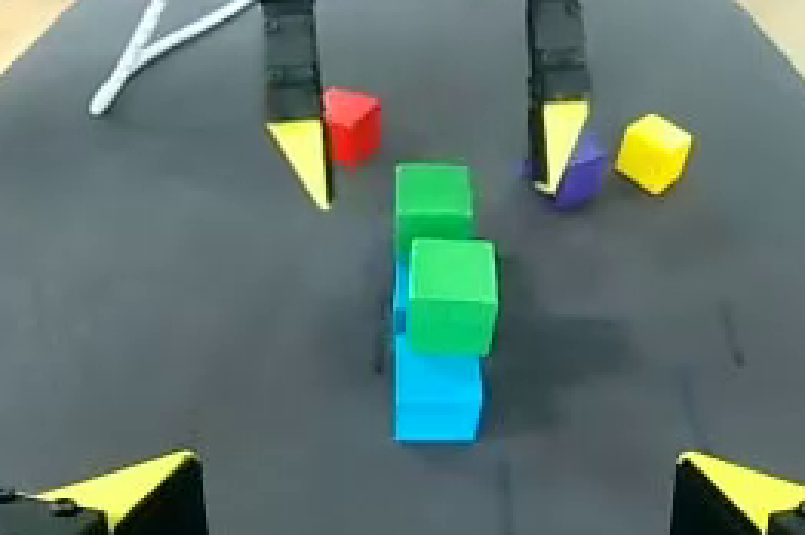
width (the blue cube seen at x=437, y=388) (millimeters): 31
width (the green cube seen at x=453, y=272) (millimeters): 28
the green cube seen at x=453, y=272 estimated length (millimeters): 40
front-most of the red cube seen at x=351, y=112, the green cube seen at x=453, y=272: green cube
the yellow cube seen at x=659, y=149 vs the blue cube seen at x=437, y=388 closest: blue cube
